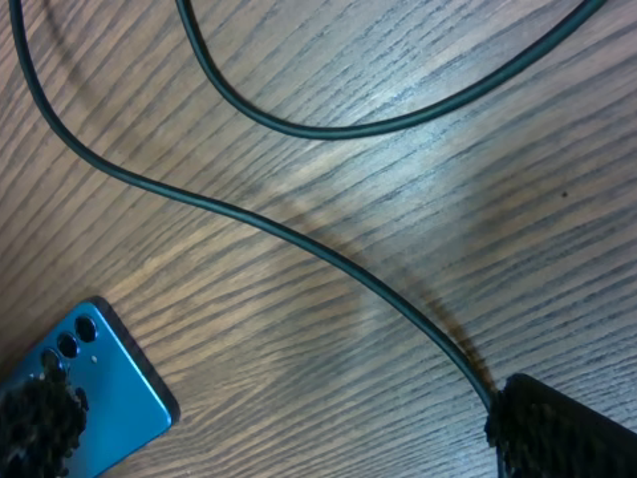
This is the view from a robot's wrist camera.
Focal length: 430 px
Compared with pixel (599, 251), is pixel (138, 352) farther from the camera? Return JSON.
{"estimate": true}
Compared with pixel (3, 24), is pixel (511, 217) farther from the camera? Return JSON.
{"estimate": false}
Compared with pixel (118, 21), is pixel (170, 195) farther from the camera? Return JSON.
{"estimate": false}
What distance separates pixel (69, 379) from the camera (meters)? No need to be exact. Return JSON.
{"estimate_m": 0.22}
